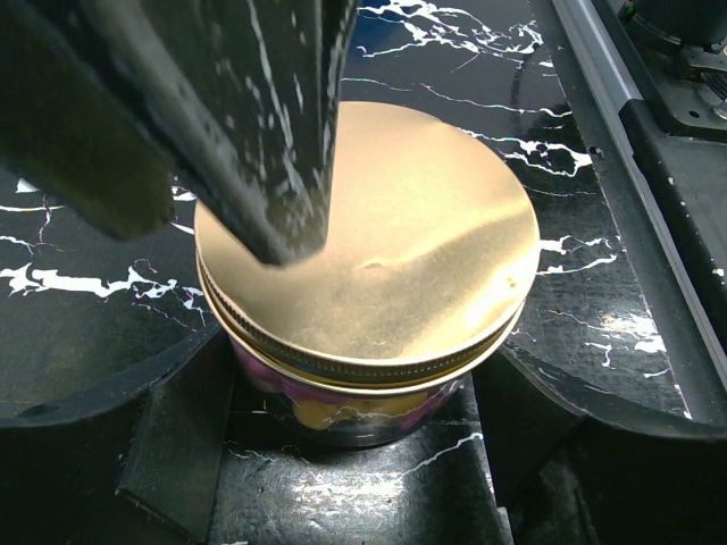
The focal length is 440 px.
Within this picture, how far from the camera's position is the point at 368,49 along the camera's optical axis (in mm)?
258

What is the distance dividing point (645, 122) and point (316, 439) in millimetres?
257

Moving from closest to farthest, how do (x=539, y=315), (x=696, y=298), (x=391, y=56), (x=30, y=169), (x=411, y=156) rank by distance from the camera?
(x=30, y=169)
(x=411, y=156)
(x=539, y=315)
(x=696, y=298)
(x=391, y=56)

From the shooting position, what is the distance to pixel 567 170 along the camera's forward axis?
0.739 ft

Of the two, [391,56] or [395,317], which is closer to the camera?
[395,317]

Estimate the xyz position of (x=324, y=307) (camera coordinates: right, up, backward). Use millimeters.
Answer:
(-8, -6, -90)

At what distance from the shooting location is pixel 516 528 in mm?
110

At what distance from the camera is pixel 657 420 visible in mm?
70

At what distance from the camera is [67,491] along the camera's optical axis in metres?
0.062

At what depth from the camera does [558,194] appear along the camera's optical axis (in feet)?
0.707

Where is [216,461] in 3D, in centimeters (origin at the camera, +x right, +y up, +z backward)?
(-4.3, -5.3, -12.6)

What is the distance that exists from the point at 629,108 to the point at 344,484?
10.54 inches

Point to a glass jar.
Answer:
(364, 420)

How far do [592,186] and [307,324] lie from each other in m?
0.192

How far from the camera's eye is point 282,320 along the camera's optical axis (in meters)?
0.087

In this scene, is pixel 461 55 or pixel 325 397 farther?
pixel 461 55

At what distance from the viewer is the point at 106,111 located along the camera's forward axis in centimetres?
7.1

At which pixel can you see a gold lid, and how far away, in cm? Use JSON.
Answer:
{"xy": [386, 239], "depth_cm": 9.9}

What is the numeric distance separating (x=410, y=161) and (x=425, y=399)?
0.060m
